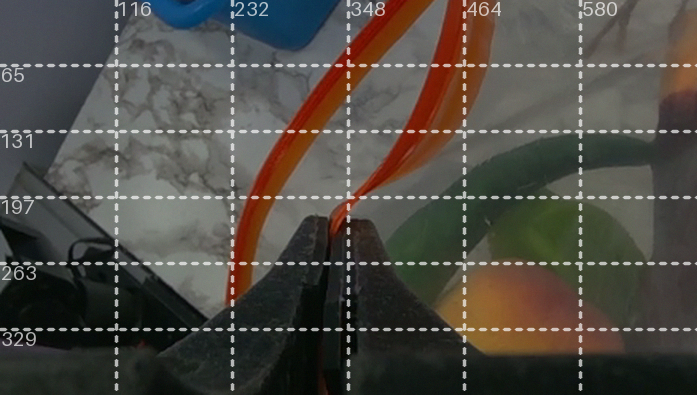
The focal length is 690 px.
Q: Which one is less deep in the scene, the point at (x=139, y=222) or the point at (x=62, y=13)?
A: The point at (x=139, y=222).
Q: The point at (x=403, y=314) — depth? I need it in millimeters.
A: 92 mm.
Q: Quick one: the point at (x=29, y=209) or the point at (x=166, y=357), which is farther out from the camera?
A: The point at (x=29, y=209).
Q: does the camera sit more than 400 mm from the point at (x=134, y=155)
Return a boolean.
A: True
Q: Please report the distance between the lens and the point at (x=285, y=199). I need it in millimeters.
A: 551 mm.
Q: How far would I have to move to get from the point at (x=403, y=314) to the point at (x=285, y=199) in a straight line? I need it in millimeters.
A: 463 mm.
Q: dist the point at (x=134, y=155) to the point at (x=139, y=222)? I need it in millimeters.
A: 74 mm.
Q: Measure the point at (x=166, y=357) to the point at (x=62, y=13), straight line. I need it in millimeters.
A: 768 mm.
